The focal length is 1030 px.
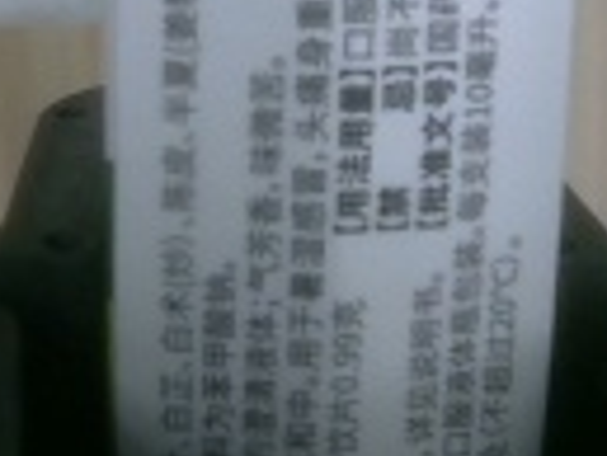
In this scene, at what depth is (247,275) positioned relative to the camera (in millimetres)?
67

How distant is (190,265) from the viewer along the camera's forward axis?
6.7 centimetres

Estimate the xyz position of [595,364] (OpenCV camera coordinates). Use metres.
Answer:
(0.021, 0.010, 0.082)

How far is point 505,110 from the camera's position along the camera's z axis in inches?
2.67

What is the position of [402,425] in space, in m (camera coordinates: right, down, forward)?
(0.006, 0.013, 0.073)

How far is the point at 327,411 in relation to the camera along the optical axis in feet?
0.233

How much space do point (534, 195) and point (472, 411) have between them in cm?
1.6

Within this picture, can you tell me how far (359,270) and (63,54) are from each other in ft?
0.720

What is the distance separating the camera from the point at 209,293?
0.067 m

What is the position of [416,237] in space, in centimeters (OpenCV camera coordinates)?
(0.7, 0.0, 6.8)

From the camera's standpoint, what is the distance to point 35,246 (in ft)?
0.256

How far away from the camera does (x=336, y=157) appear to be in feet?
0.214

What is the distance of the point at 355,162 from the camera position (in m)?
0.066

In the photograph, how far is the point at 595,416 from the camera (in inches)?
3.21

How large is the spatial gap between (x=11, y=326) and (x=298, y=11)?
0.031 m
